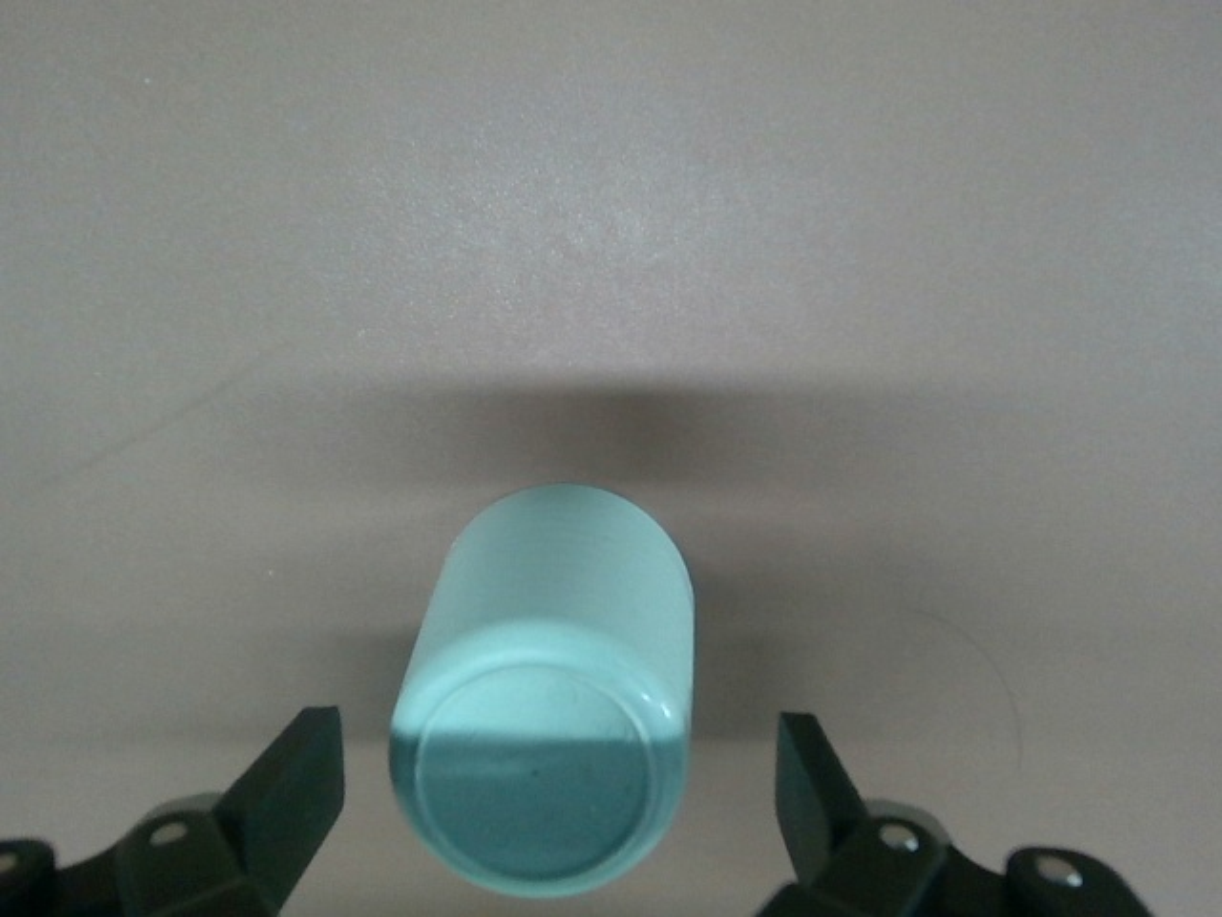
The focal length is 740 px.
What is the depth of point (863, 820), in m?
0.11
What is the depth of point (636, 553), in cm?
18.0
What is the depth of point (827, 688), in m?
0.22
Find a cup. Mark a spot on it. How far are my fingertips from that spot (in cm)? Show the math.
Where the fingertips would meet: pixel (567, 730), depth ~ 16.4 cm
Cup: pixel (550, 744), depth ~ 13.7 cm
Ahead = object depth - fingertip depth = 13.7 - 16.4 = -2.7 cm
Right of the fingertips ~ -0.1 cm
Down from the fingertips ~ -0.7 cm
Straight-line distance = sqrt(ahead**2 + right**2 + down**2) = sqrt((-2.7)**2 + (-0.1)**2 + (-0.7)**2) = 2.8 cm
